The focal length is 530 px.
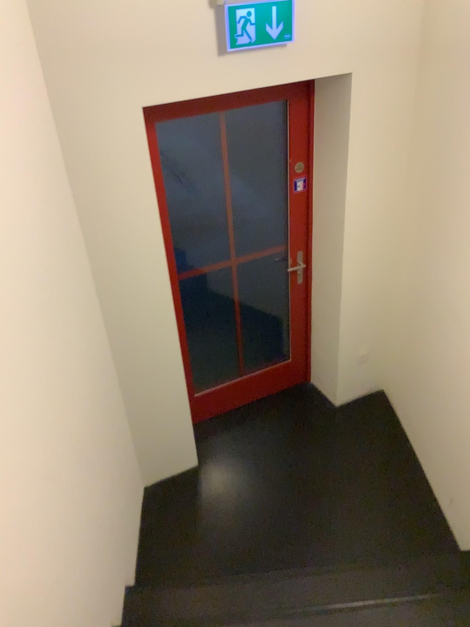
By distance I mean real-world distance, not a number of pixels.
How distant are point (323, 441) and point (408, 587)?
3.72 ft

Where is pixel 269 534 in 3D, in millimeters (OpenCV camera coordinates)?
(188, 1207, 2795)

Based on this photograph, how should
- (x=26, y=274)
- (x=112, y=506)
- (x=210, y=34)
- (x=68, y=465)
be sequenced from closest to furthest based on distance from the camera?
(x=26, y=274), (x=68, y=465), (x=210, y=34), (x=112, y=506)

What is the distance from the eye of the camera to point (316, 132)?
2842mm

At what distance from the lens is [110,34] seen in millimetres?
1948

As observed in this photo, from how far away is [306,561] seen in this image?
2.63 metres

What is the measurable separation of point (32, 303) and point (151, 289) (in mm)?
1000

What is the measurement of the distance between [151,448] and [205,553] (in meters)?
0.63

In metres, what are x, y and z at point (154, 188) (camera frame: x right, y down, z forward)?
(-0.36, -0.54, 2.39)

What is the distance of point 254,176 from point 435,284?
5.95 ft

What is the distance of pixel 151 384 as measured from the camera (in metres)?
2.78

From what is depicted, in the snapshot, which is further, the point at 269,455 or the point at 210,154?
the point at 210,154

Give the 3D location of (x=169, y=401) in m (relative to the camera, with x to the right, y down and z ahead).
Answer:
(-0.36, 0.52, 2.89)

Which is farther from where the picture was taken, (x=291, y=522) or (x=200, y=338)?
(x=200, y=338)

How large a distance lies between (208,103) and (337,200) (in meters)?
0.95

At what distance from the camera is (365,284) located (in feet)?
10.5

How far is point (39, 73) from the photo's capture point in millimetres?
1875

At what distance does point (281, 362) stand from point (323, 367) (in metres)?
0.29

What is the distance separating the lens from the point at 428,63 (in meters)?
2.42

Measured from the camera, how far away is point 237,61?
219 centimetres

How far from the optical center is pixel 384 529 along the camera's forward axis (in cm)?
277

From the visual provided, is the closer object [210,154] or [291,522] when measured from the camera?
[291,522]

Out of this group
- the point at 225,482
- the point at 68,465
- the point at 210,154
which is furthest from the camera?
the point at 210,154
